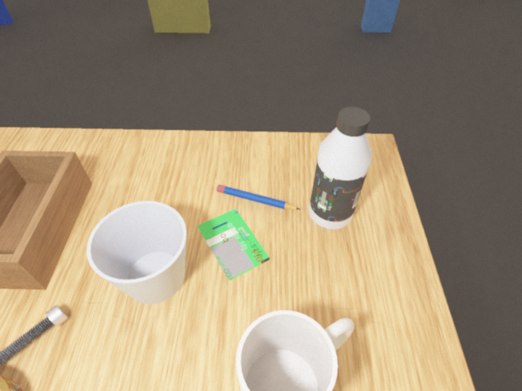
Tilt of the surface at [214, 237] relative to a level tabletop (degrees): 0
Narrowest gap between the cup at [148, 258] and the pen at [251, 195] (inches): 4.0
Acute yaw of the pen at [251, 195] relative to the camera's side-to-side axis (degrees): 19
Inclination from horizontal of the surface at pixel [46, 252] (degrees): 90
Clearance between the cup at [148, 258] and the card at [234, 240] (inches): 1.4
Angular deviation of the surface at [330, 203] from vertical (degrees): 0
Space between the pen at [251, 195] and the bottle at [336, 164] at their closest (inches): 0.5
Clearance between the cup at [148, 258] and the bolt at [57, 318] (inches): 2.2
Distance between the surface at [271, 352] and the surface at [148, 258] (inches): 6.8
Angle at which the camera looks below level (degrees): 50
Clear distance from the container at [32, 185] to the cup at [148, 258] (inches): 2.8
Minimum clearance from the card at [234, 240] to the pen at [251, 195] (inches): 0.7
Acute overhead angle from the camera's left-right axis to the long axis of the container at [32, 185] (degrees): 89
